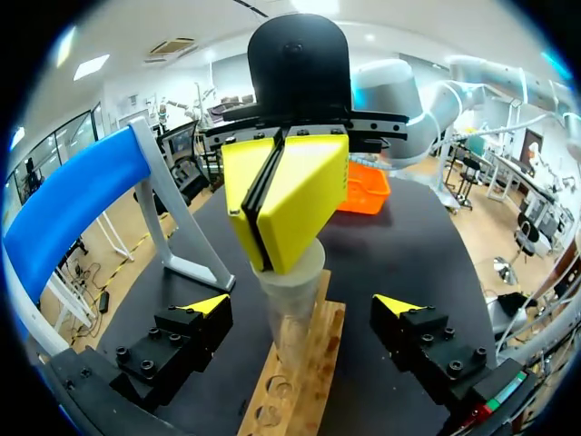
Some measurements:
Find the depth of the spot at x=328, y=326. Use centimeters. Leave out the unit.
22.6

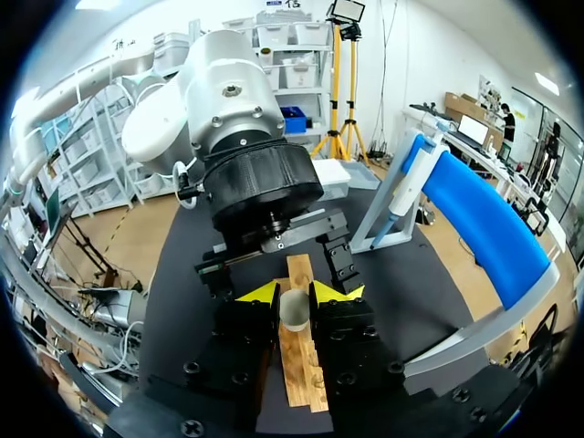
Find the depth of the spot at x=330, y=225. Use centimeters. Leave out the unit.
15.8

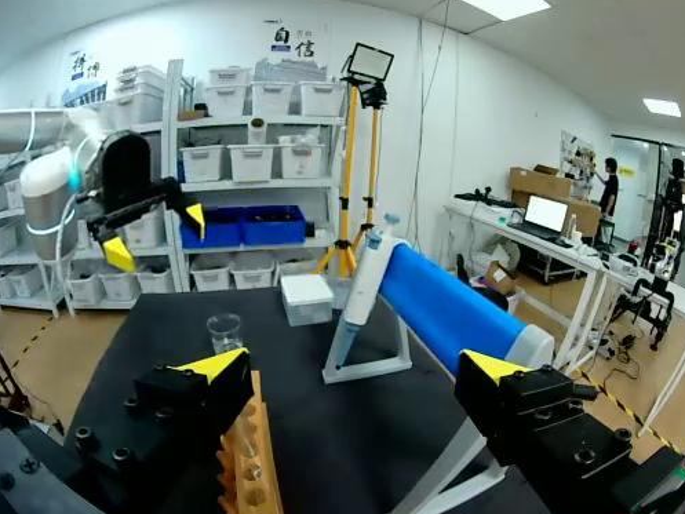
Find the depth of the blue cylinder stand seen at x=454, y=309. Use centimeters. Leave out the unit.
23.3

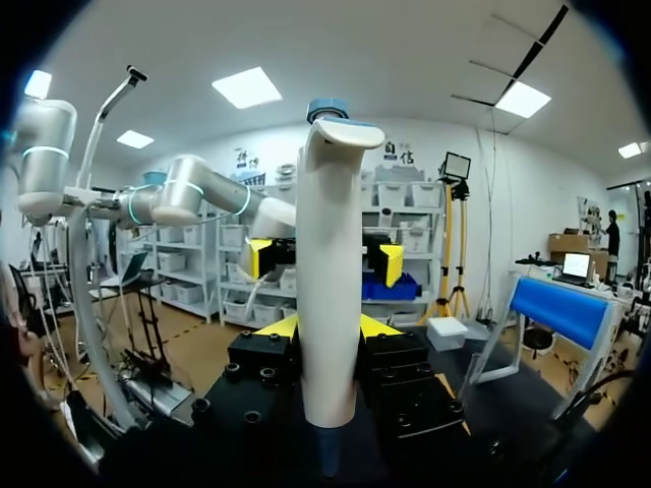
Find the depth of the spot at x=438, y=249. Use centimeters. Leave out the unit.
214.7

